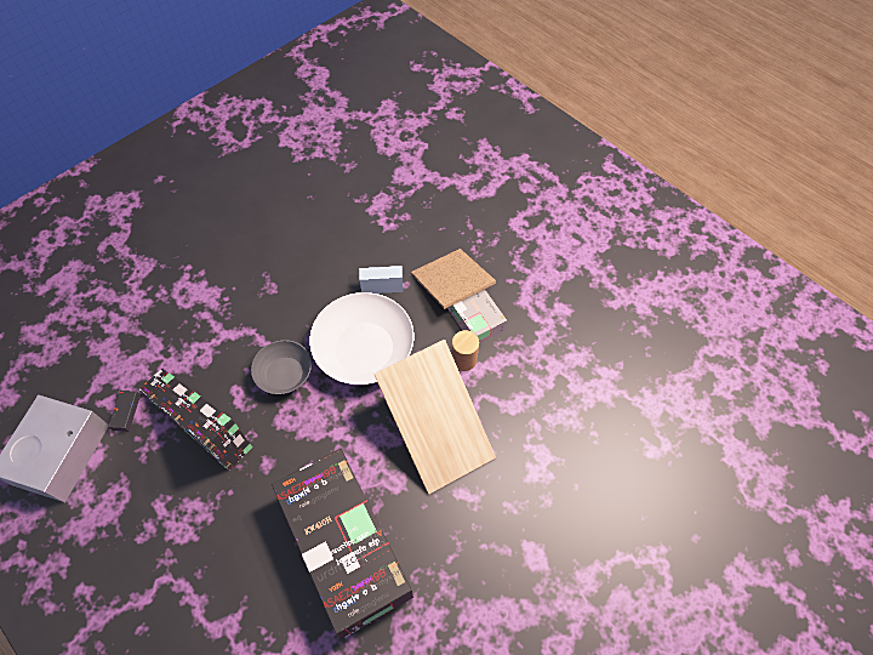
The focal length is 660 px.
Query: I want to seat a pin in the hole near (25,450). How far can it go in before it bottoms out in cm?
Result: 0.3
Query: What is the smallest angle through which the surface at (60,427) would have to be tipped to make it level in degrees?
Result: 0
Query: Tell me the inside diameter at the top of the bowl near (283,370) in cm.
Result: 8.0
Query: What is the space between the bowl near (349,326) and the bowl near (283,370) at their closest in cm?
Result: 0.8
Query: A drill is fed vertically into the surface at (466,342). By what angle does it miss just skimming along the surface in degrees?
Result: 90
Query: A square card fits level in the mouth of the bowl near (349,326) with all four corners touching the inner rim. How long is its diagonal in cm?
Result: 14.3
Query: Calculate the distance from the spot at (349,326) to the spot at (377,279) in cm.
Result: 8.1
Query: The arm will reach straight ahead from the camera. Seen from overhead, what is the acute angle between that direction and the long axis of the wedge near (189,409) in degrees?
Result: 51
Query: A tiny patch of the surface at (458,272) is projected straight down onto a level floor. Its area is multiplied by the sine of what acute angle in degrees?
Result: 69
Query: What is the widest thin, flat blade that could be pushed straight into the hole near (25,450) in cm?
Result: 3.9
